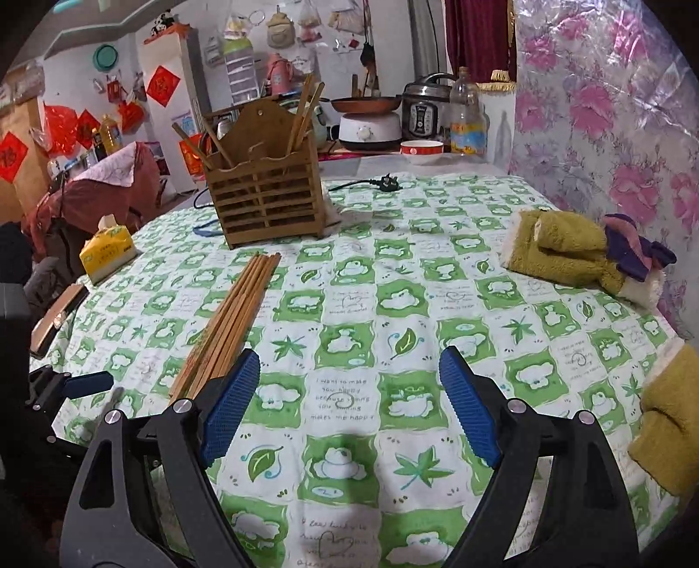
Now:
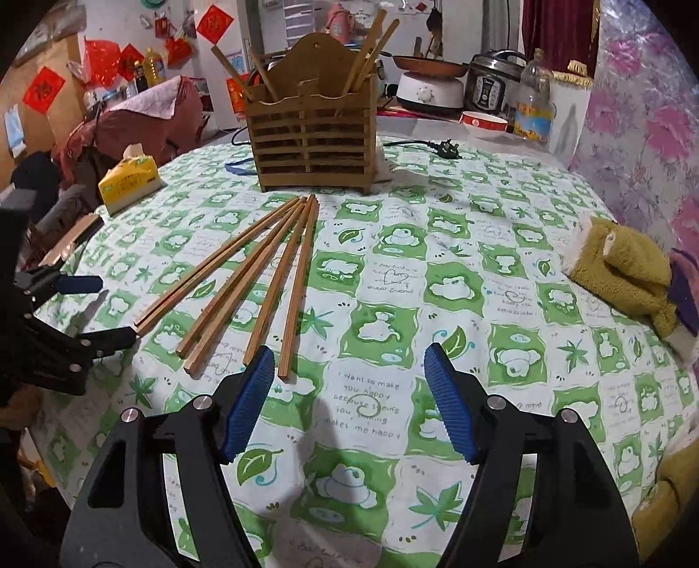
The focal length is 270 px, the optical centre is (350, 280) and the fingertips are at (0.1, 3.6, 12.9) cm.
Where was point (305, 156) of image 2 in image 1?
[263, 213]
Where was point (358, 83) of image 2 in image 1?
[298, 142]
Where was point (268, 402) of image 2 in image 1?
[264, 412]
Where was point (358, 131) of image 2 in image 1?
[305, 184]
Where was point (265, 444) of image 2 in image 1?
[268, 445]
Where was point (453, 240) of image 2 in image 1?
[397, 262]
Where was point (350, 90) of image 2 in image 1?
[292, 149]
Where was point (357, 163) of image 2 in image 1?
[308, 212]
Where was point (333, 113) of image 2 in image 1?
[281, 172]
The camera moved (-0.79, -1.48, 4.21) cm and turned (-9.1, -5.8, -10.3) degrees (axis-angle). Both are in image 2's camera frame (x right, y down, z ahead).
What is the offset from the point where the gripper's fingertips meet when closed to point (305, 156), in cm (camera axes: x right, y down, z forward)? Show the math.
Same point in image 1: (263, 213)
Lens distortion: small
With the camera's turn undone = (263, 213) rotated by (9.1, 5.8, 10.3) degrees = (306, 155)
Parallax in x = 306 − 305 = 1 px, too small to triangulate
Estimated depth ≈ 28.2 cm
Right of the camera ≈ -5.1 cm
Down from the camera ≈ -14.1 cm
Offset = (right, down, depth) − fingertips = (-5.1, -14.1, 28.2) − (0.1, 3.6, 12.9) = (-5.2, -17.7, 15.3) cm
Is that point where the fingertips would close? no
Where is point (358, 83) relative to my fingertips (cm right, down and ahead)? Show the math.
Same point in image 1: (298, 142)
Lens distortion: too large to triangulate
Estimated depth ≈ 21.4 cm
Right of the camera ≈ 0.8 cm
Down from the camera ≈ -19.4 cm
Offset = (right, down, depth) − fingertips = (0.8, -19.4, 21.4) − (0.1, 3.6, 12.9) = (0.7, -23.0, 8.5) cm
Is that point where the fingertips would close? no
